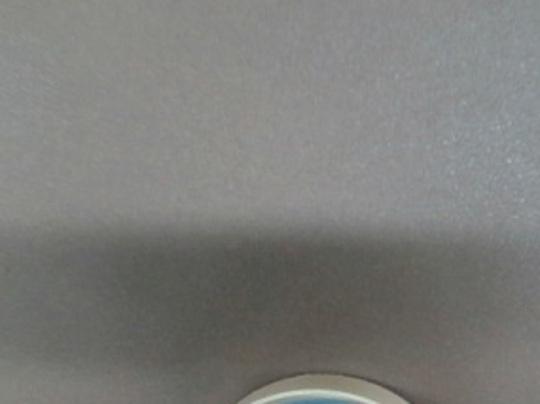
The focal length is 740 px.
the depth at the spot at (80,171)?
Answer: around 0.175 meters
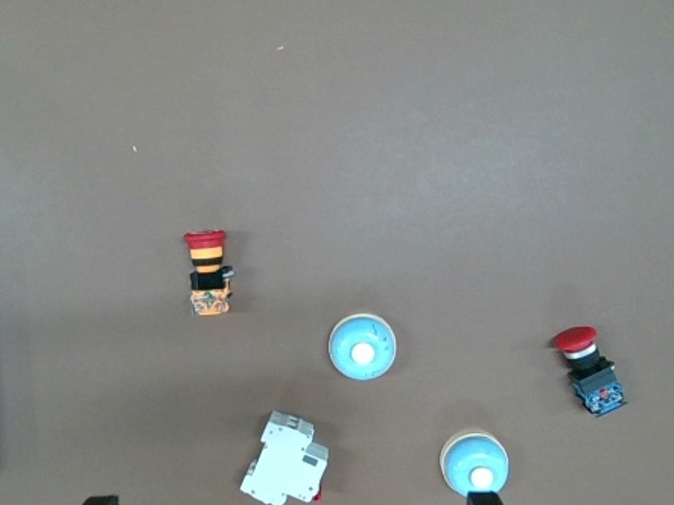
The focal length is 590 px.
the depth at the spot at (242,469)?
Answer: around 0.573 meters
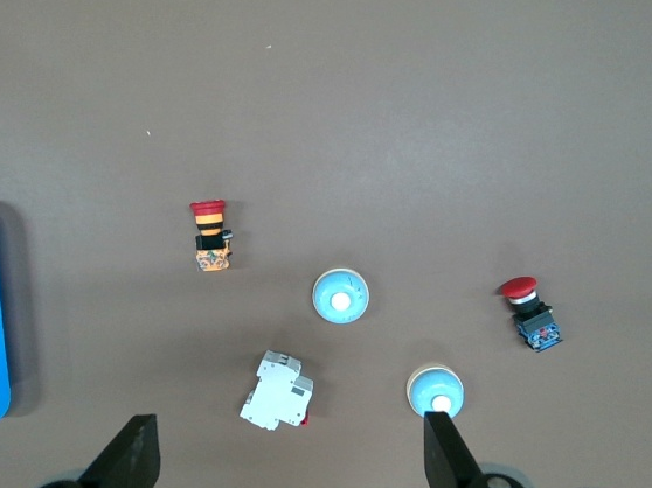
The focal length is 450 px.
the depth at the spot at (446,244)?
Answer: around 0.515 meters
